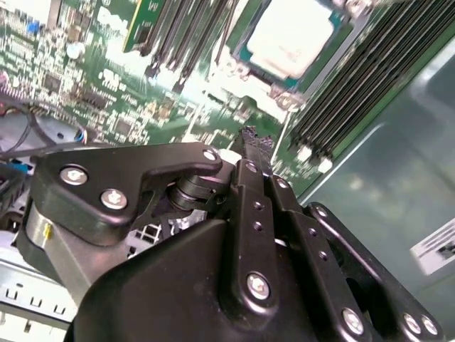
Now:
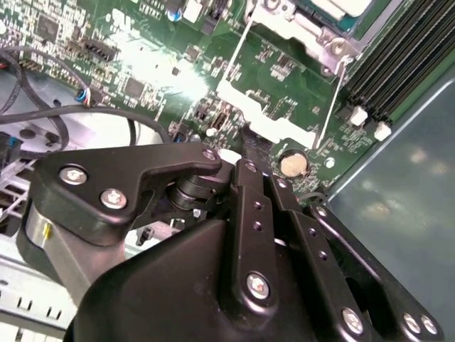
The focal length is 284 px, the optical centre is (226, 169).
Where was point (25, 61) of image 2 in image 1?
[34, 107]
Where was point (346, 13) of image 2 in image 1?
[289, 76]
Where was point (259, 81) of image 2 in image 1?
[224, 123]
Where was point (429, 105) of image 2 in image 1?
[363, 144]
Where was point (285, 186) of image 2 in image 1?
on the gripper
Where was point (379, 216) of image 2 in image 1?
hidden
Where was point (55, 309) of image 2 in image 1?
[60, 307]
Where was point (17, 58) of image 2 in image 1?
[28, 106]
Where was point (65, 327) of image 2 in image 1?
[69, 321]
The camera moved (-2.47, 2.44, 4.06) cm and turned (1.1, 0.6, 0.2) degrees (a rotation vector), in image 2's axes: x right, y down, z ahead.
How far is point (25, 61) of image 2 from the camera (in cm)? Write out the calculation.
In image 1: (34, 107)
Lens distortion: small
Without the rotation = (34, 107) rotated by (-1.1, -0.6, -0.2) degrees = (30, 113)
Shift in y = 113 − 61 = 52 px
Pixels from centre = 113 − 169 = -56 px
Depth = (focal length × move down − pixels from centre × move ahead) ÷ shift = (284 × 2.44 − (-56) × 4.06) ÷ 52 = (692.96 − (-227.36)) ÷ 52 = 920.32 ÷ 52 = 17.7 cm
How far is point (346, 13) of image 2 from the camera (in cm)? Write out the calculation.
In image 1: (289, 76)
Lens distortion: small
Without the rotation = (289, 76) rotated by (-1.1, -0.6, -0.2) degrees = (285, 82)
Shift in y = 82 − 13 = 69 px
Pixels from centre = 82 − 169 = -87 px
Depth = (focal length × move down − pixels from centre × move ahead) ÷ shift = (284 × 2.44 − (-87) × 4.06) ÷ 69 = (692.96 − (-353.22)) ÷ 69 = 1046.18 ÷ 69 = 15.2 cm
